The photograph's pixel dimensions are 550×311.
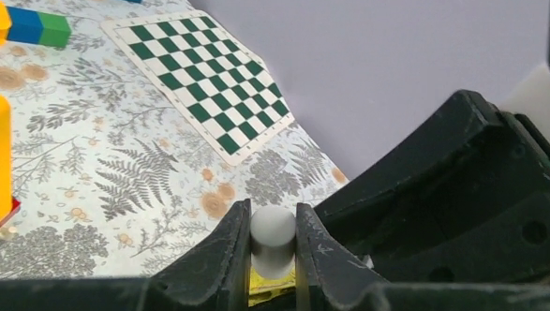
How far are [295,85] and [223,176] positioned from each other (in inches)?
14.27

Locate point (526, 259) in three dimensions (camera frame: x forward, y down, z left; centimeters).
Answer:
(12.4, 3.3, -7.9)

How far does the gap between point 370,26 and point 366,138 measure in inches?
9.25

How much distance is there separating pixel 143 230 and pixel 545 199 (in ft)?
1.486

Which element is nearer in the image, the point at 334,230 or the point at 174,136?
the point at 334,230

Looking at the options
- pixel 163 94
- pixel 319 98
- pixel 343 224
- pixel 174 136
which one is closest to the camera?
pixel 343 224

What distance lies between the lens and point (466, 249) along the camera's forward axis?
0.136 meters

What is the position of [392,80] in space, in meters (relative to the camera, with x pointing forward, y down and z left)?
(0.825, -0.154, -0.241)

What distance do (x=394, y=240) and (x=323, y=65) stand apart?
28.84 inches

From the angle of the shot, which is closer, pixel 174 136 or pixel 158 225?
pixel 158 225

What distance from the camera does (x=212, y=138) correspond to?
26.98 inches

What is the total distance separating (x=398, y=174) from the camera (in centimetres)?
16.4

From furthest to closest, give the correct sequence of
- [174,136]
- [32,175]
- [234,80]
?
[234,80], [174,136], [32,175]

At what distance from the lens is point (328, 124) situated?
3.011 feet

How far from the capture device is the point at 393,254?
19.1 cm

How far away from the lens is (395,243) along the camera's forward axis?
0.621 ft

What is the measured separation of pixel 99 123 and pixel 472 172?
0.510 meters

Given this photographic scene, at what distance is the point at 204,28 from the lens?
896 mm

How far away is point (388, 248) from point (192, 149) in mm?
485

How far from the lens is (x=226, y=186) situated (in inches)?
25.03

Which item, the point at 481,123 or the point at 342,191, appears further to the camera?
the point at 342,191

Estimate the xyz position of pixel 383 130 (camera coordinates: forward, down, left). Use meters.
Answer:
(0.867, -0.053, -0.235)

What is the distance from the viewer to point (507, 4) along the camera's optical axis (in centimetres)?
69.7
